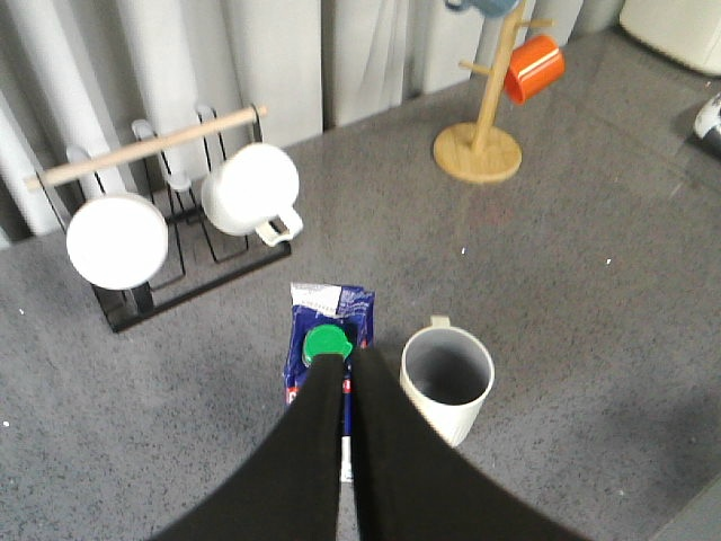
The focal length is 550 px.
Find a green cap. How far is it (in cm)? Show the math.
Location: (323, 338)
Edge pixels: (303, 347), (346, 338)
Size in the image = sqrt((346 - 303)**2 + (347 - 338)**2) = 44 px
Actual size ~ 3.1 cm
Depth = focal length * actual size / size in the image = 550 * 3.1 / 44 = 38.8 cm
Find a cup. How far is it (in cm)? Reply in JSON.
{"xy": [536, 64], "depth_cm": 74.0}
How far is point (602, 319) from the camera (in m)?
0.646
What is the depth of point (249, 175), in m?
0.566
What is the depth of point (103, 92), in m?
0.649
